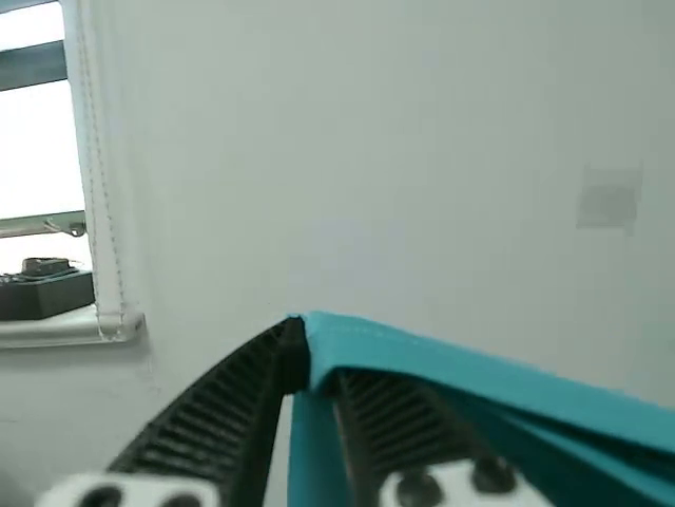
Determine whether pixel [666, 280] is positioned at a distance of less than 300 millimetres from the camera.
No
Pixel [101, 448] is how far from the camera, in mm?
608 millimetres
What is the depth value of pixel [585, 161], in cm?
49.6 centimetres
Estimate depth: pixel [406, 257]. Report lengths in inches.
20.9 inches
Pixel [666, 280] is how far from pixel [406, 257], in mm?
270 millimetres
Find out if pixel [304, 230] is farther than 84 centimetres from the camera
No
